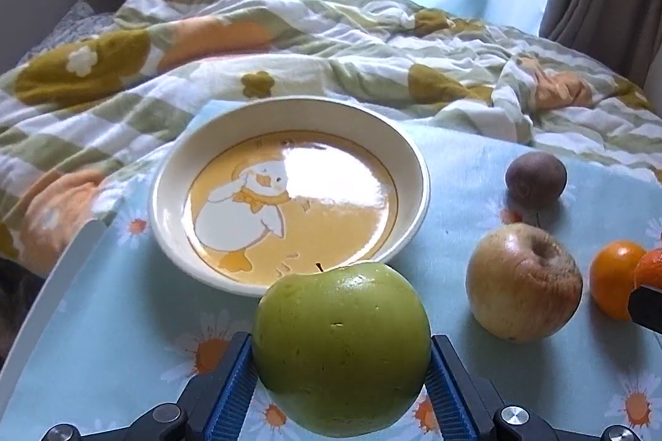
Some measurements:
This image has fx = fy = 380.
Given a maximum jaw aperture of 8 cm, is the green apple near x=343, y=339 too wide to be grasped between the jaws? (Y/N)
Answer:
N
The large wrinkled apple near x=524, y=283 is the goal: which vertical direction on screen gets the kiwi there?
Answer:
down
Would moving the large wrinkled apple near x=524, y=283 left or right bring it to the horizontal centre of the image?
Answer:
left
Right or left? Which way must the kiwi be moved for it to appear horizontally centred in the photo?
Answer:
left
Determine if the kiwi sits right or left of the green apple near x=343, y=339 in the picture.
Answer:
right
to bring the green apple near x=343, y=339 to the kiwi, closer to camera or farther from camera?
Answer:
farther
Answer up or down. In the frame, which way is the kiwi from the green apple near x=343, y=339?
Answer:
up
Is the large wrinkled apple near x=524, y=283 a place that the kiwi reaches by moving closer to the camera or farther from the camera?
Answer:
closer
